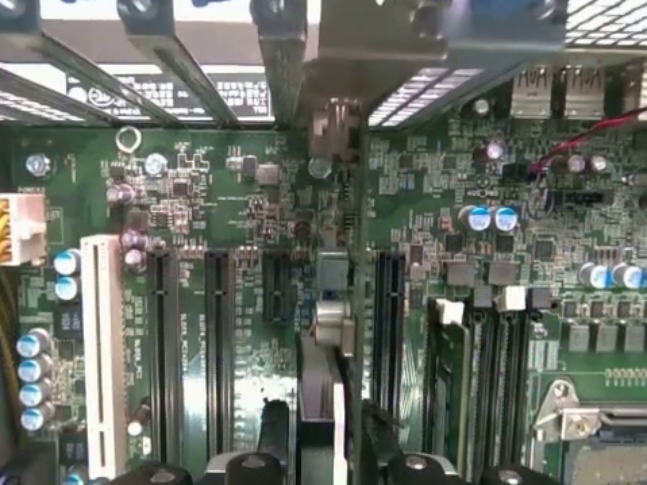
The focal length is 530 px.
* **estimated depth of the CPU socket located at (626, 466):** 0.207 m
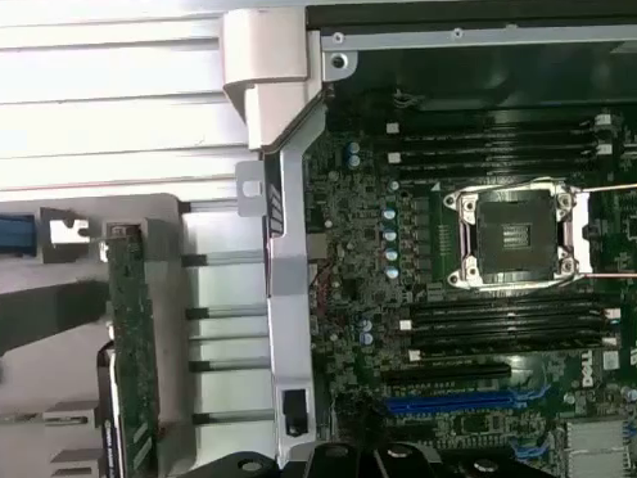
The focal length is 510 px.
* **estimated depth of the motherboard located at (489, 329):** 0.357 m
